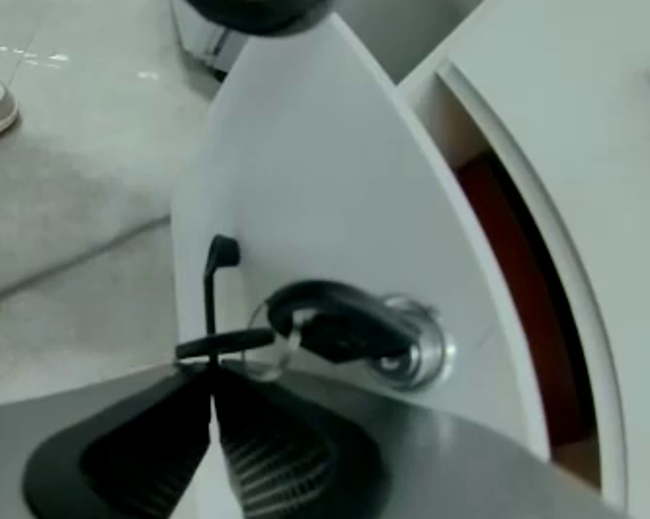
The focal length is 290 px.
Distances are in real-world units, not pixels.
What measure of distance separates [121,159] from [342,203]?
0.29m

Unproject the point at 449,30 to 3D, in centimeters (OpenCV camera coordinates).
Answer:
(28.7, -43.7, 51.0)

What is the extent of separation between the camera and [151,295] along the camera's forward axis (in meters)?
0.24

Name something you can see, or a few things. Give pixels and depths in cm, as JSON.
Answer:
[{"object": "thin black handle", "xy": [223, 254], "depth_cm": 12.4}]

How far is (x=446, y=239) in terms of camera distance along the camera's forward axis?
85 mm

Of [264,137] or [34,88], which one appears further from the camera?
[34,88]

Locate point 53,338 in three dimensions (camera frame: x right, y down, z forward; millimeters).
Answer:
(-207, 75, 170)

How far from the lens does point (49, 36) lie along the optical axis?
0.751 ft

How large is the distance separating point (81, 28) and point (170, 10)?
0.26 metres

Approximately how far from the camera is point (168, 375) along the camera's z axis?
0.09m

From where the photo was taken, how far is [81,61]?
25.9 cm

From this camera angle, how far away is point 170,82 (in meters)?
0.36

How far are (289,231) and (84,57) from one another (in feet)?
1.46

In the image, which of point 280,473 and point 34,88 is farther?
point 34,88

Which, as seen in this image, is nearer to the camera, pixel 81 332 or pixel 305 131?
pixel 305 131

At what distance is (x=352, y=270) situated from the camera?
0.11 metres

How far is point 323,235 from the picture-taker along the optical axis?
0.11 meters

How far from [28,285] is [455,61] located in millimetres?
360
